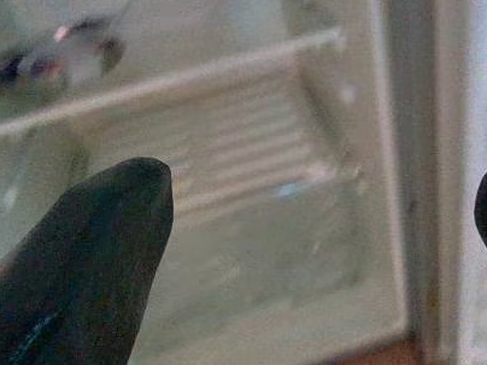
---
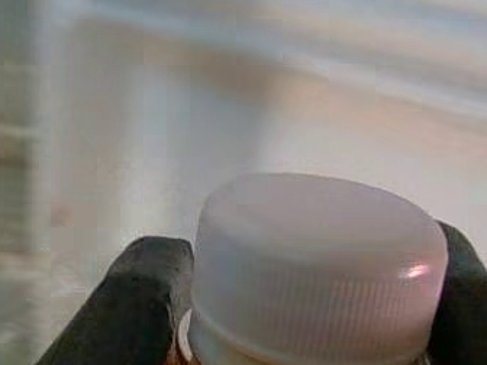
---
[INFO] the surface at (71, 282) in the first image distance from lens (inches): 2.6
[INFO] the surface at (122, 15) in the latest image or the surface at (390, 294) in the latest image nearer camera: surface at (390, 294) in the latest image
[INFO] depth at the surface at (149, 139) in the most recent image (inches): 15.2
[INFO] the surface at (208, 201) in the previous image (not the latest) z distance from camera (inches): 22.5
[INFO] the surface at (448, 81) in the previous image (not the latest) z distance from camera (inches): 12.2
